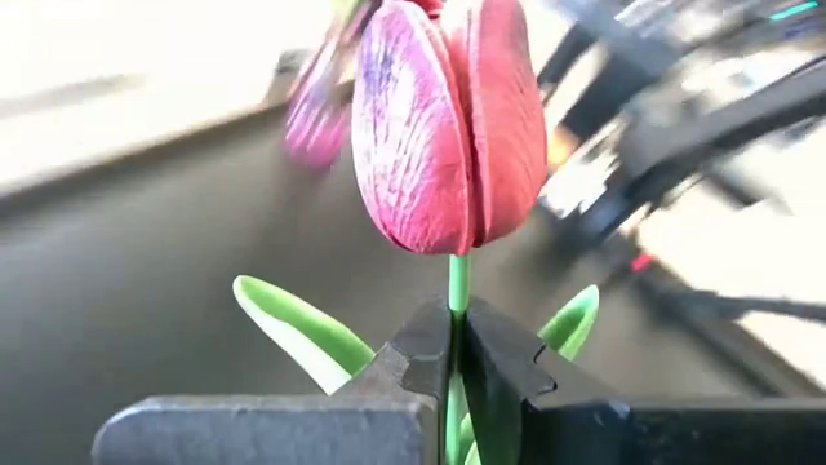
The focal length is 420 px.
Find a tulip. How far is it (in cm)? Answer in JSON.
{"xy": [448, 136], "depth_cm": 7.8}
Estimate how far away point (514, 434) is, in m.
0.061
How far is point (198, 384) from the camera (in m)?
0.291
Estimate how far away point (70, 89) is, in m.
0.396
